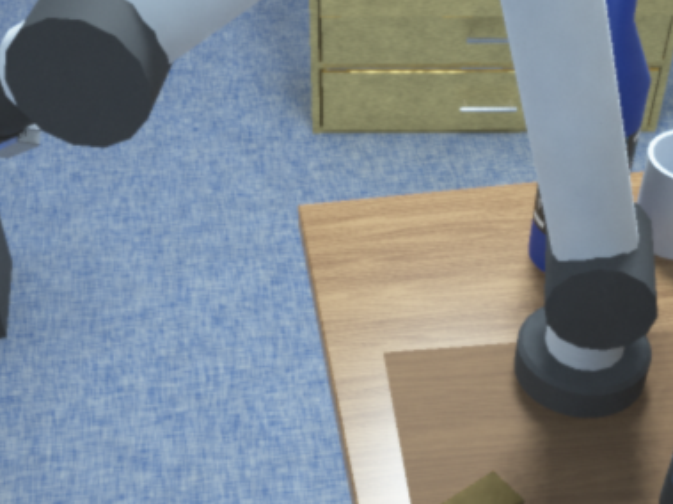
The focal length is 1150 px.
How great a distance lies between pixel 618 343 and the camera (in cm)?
85.9

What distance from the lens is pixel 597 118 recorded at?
2.485 ft

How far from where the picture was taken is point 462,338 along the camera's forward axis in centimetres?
97.7

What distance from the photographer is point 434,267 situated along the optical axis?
3.430ft

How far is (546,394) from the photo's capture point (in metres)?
0.904

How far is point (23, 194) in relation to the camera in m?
2.342

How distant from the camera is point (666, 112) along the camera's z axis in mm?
2542
